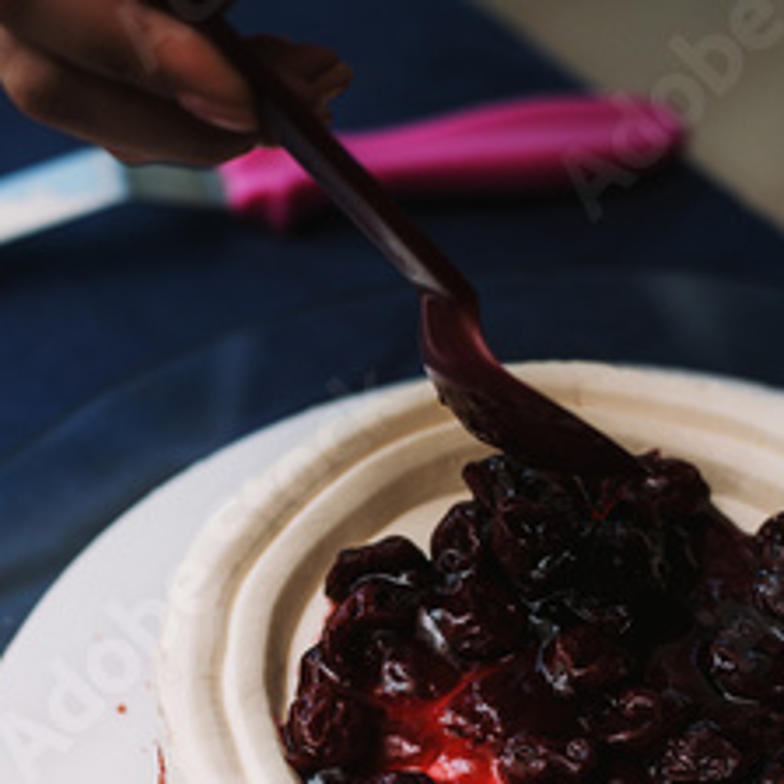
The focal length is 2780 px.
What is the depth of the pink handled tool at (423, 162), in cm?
82.8
